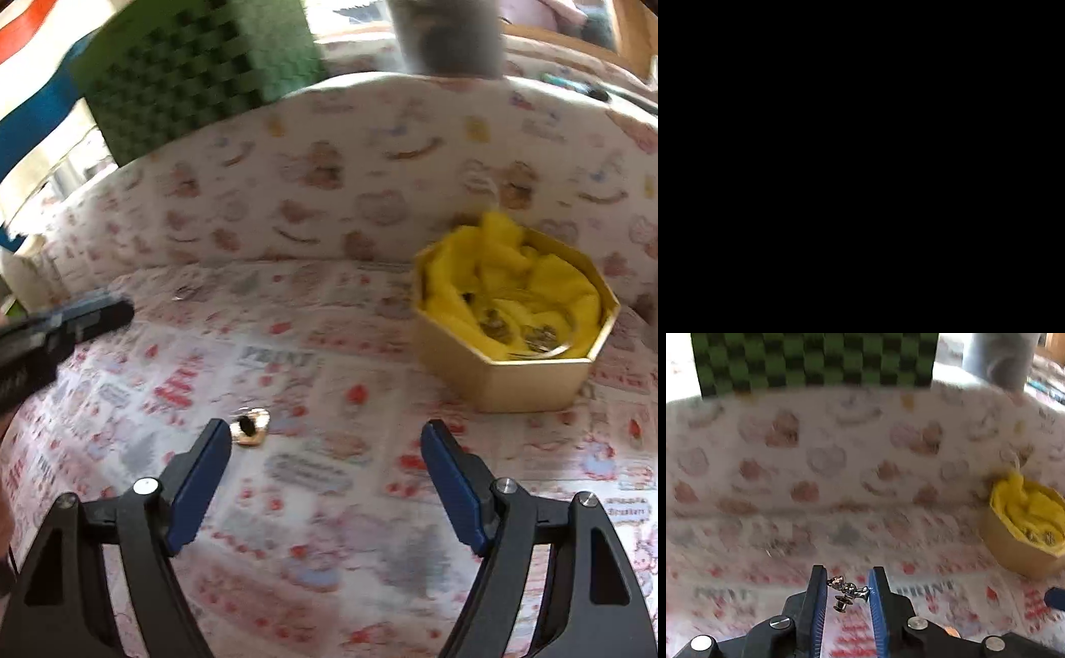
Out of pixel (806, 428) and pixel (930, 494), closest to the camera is pixel (806, 428).
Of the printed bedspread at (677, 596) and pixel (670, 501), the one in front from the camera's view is the printed bedspread at (677, 596).
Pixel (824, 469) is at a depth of 9.5in.
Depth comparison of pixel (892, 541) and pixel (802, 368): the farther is pixel (892, 541).
